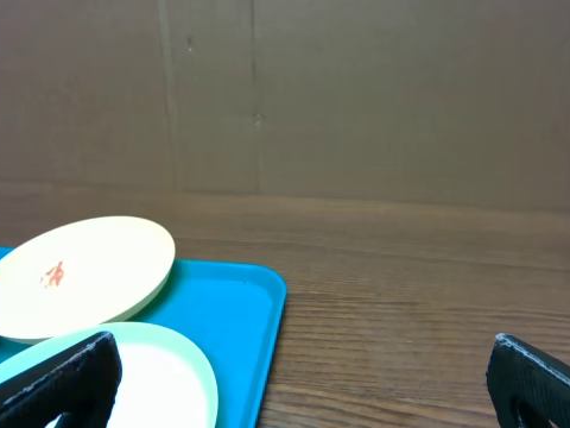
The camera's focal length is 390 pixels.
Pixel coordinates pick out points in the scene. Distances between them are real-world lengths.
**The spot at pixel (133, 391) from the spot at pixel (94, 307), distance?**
121 mm

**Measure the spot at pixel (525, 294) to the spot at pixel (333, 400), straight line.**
240 mm

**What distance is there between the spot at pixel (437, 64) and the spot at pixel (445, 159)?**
137 mm

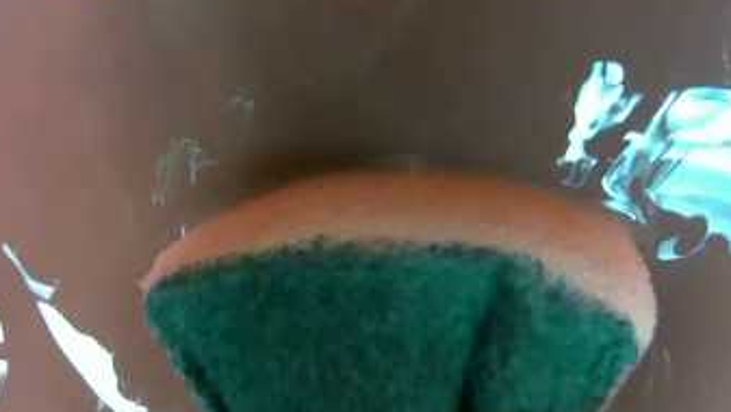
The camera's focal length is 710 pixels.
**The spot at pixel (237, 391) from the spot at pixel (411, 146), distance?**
34 mm

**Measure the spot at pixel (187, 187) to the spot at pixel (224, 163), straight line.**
6 mm

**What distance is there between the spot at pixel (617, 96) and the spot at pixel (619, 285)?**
22 mm

